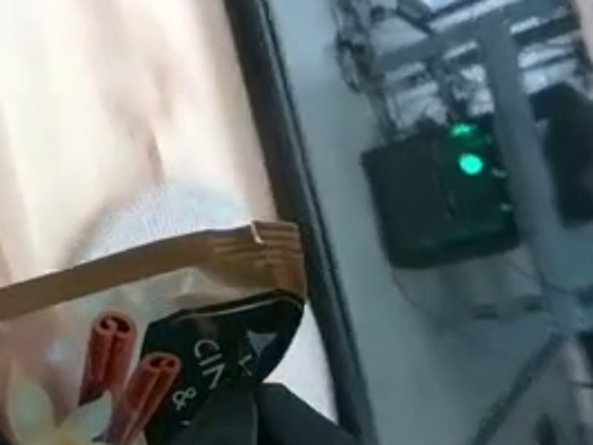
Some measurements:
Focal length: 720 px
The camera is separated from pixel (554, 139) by 269 cm.
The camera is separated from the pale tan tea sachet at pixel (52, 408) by 10 cm.
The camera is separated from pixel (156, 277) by 10 cm.
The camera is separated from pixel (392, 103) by 300 cm.
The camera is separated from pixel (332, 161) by 250 cm.
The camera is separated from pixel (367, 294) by 247 cm.
